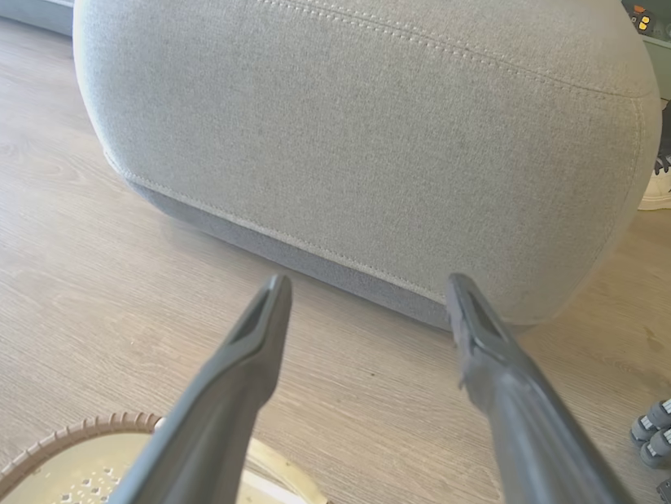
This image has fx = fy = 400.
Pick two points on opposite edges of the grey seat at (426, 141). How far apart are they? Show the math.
Actual size ≈ 54.8 cm
Endpoints: (102, 141), (657, 141)
Size in pixels = 657 - 102 = 555 px
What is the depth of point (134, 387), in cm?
40.7
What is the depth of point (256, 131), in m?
0.363
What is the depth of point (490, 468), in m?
0.407
